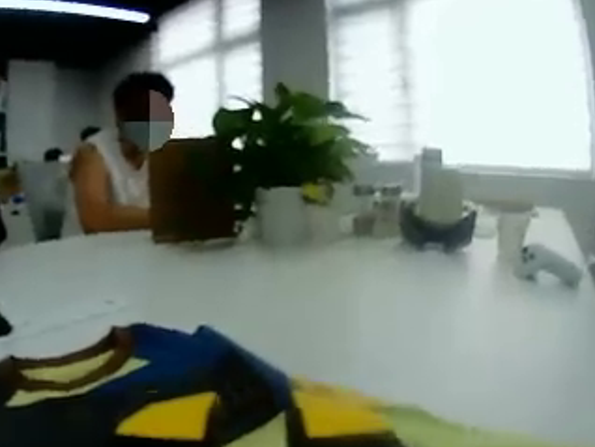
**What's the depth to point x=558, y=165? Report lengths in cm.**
Approximately 182.0 centimeters.

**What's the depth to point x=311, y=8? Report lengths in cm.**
Approximately 261.3 centimeters.

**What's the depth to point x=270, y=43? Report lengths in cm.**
Approximately 288.8 centimeters.

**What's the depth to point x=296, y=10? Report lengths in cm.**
Approximately 268.9 centimeters.

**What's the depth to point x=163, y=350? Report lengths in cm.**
Approximately 34.9 centimeters.

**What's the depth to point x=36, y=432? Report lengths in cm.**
Approximately 19.9 centimeters.

